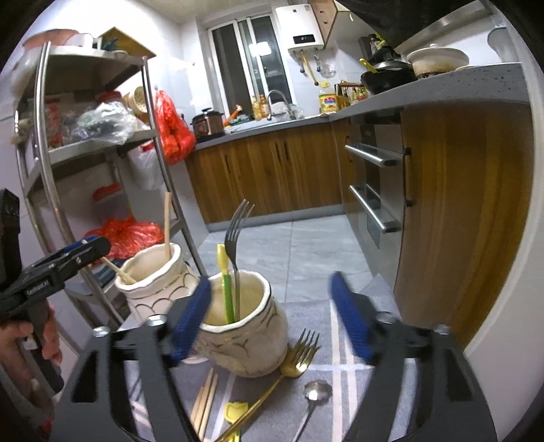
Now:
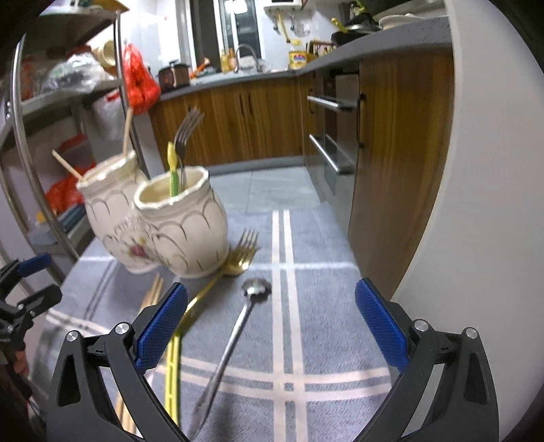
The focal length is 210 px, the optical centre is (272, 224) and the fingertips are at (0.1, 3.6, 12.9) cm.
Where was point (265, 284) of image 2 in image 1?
[326, 388]
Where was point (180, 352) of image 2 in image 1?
out of view
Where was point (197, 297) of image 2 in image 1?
[257, 402]
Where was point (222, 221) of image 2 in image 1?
[283, 329]
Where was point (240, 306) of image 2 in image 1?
[301, 409]
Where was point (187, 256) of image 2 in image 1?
[248, 368]
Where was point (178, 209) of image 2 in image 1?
[241, 332]
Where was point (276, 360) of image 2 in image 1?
out of view
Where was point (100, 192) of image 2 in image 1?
[145, 298]
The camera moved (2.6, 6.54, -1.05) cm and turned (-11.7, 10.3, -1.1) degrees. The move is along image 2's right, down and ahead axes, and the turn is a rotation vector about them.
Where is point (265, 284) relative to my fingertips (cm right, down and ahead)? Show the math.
Same point in image 1: (326, 388)
Lens distortion: too large to triangulate
Depth by eye ≈ 20.0 cm
Right of the camera ≈ -0.8 cm
Down from the camera ≈ 5.8 cm
From the fingertips = (right, down, depth) − fingertips = (-0.8, 5.8, 20.0) − (0.1, 3.6, 12.9) = (-0.9, 2.2, 7.1) cm
Between the fingers? no
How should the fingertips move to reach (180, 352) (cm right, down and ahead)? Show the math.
Same point in image 1: out of view, so can't triangulate
Depth by eye ≈ 14.5 cm
Right of the camera ≈ -8.0 cm
Down from the camera ≈ 11.1 cm
From the fingertips = (right, down, depth) − fingertips = (-8.0, 11.1, 14.5) − (0.1, 3.6, 12.9) = (-8.1, 7.5, 1.6) cm
Between the fingers? no
